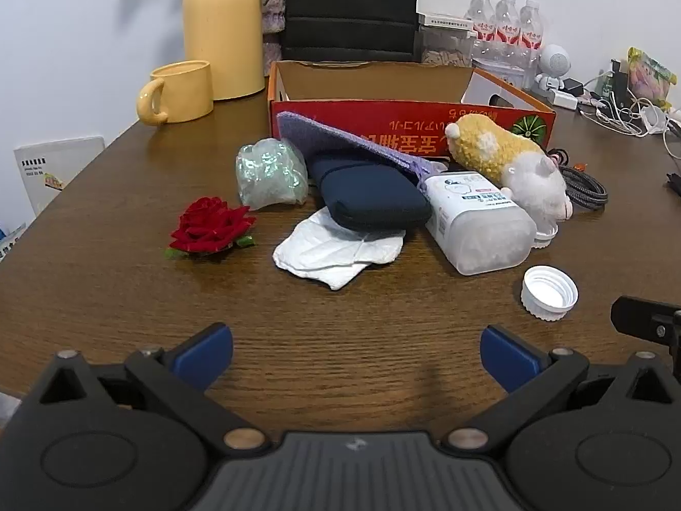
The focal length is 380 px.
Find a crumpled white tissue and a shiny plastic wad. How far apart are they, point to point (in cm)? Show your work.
Crumpled white tissue: pixel (336, 252), depth ≈ 26.0 cm
Shiny plastic wad: pixel (269, 174), depth ≈ 29.1 cm
Difference in the image plane ≈ 8.0 cm
Depth difference = 29.1 - 26.0 = 3.1 cm
Distance = √(difference in the image plane² + depth difference²) = √(8.0² + 3.1²) = 8.6 cm
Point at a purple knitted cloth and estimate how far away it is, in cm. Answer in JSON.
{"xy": [350, 140], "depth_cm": 29.4}
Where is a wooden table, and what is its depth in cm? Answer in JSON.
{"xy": [100, 277], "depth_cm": 24.1}
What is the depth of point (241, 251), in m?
0.276
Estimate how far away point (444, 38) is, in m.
0.659
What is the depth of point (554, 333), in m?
0.223
